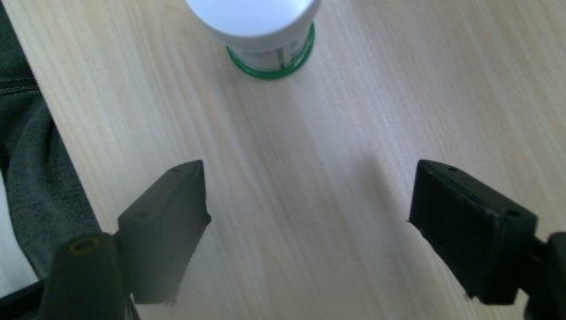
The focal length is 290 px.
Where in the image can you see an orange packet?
no orange packet in this image
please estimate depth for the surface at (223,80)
133 millimetres
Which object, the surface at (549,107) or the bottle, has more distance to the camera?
the surface at (549,107)
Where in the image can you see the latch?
not in frame
